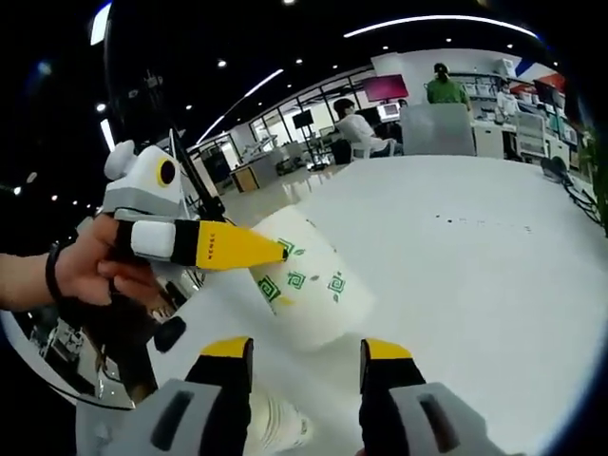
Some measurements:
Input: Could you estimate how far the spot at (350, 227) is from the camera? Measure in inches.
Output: The depth is 18.3 inches.
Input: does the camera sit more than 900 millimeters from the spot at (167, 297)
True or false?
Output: True.
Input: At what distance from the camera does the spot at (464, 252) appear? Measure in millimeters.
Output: It's roughly 264 millimeters from the lens.
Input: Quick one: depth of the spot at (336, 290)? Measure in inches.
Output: Close to 4.5 inches.
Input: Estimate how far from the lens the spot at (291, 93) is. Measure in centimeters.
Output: Somewhere near 460.3 centimeters.
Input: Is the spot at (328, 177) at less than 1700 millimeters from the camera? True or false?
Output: False.
